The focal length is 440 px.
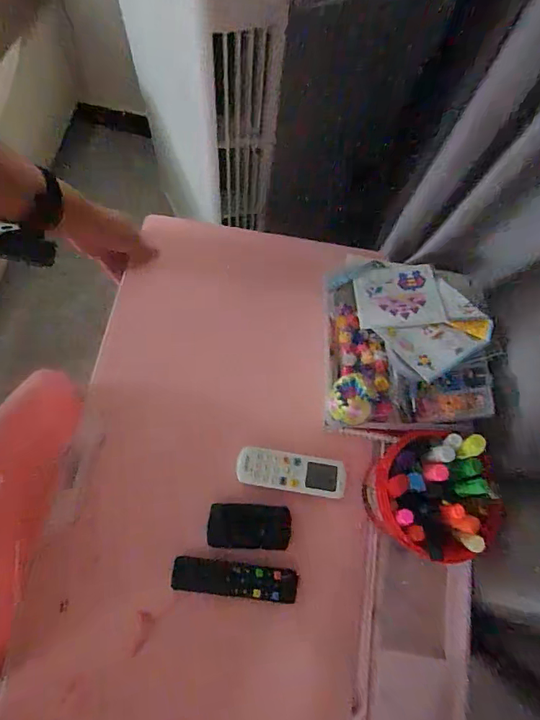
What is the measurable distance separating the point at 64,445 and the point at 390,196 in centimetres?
62.2

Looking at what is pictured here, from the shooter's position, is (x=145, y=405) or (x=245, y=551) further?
(x=145, y=405)

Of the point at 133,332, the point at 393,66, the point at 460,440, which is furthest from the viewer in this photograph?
the point at 133,332

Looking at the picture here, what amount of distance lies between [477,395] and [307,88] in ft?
1.573

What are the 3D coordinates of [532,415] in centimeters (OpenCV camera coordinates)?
(36.2, 7.6, 60.7)

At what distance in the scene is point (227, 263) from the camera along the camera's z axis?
27.59 inches

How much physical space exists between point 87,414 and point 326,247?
43.4 centimetres

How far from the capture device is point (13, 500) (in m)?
0.558

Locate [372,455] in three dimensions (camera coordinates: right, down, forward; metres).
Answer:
(0.140, 0.131, 0.605)

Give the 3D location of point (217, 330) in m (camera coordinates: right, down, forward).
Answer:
(-0.082, -0.046, 0.688)

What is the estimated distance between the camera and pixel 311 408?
633mm

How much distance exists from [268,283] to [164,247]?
0.572 feet

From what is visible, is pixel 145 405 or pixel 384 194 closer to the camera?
pixel 145 405

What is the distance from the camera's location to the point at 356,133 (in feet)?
2.138

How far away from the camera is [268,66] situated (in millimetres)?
588

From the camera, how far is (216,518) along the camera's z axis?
56.4 cm

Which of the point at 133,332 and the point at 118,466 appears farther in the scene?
the point at 133,332

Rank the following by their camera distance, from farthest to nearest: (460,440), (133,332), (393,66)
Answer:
1. (133,332)
2. (393,66)
3. (460,440)

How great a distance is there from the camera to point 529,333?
0.595 m

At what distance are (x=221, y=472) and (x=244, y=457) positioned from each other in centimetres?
4.0

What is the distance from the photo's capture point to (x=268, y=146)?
69.7 centimetres

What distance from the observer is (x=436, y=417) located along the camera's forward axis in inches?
22.92

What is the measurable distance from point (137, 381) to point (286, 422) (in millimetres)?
226
